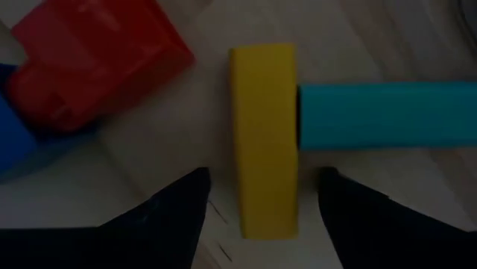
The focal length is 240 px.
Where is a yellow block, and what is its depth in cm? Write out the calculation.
Location: (262, 63)
Edges: (261, 45), (271, 238)
Size in the image = sqrt((271 - 261)^2 + (238 - 45)^2) = 193 px
Actual size ≈ 6.5 cm
Depth = focal length * actual size / size in the image = 240 * 6.5 / 193 = 8.1 cm
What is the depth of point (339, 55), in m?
0.086
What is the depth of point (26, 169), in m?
0.086
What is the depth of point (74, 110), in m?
0.068
